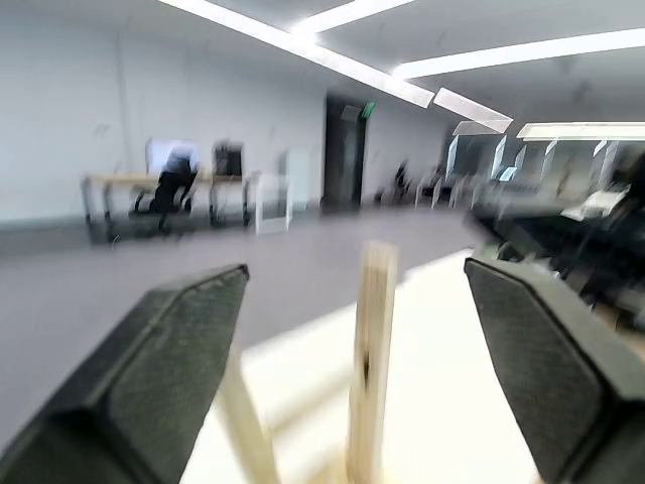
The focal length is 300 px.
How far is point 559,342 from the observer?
0.06 m

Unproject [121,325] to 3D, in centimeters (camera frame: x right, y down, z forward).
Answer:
(-4.2, 1.3, 6.0)

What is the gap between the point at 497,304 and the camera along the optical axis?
80 millimetres

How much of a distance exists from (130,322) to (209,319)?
19mm

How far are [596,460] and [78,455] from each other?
3.25 inches

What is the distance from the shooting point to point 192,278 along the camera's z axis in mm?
76

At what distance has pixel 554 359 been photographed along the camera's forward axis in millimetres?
60

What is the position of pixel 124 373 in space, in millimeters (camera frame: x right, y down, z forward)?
(-35, 19, 51)

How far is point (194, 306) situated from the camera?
0.07m

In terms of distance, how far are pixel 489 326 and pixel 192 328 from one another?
0.250 ft

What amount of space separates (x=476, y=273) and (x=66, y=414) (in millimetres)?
95

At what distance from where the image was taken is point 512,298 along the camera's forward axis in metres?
0.07

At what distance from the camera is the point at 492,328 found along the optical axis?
0.272 ft

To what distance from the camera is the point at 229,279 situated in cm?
8.9

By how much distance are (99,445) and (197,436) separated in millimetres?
26

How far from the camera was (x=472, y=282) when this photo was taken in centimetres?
9.4

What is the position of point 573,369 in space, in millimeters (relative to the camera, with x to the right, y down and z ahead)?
(43, 20, 55)
